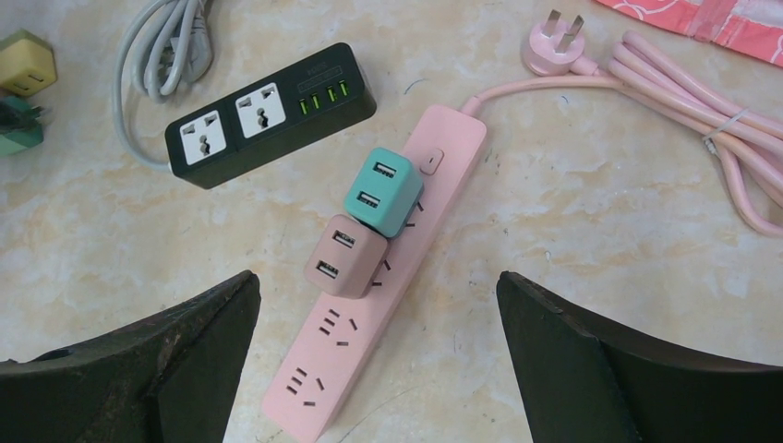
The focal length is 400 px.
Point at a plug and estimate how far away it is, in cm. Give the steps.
Location: (387, 188)
Edge pixels: (367, 225), (405, 157)
Apparent span = sqrt((405 - 367)**2 + (225 - 157)**2) = 78 px
True span ~ 4.1 cm
Distance = focal length * true span / apparent span = 400 * 4.1 / 78 = 21.0 cm
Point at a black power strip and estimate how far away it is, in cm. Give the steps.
Location: (303, 103)
Edge pixels: (171, 164), (363, 75)
Apparent span = sqrt((363 - 171)**2 + (164 - 75)**2) = 212 px
True span ~ 15.8 cm
Distance = focal length * true span / apparent span = 400 * 15.8 / 212 = 29.8 cm
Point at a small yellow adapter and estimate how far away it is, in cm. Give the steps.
Location: (28, 74)
Edge pixels: (28, 31), (28, 95)
Apparent span = 95 - 31 = 64 px
True span ~ 5.8 cm
Distance = focal length * true span / apparent span = 400 * 5.8 / 64 = 36.2 cm
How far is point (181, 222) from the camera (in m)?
0.321
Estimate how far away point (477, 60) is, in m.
0.292
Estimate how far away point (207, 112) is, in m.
0.299
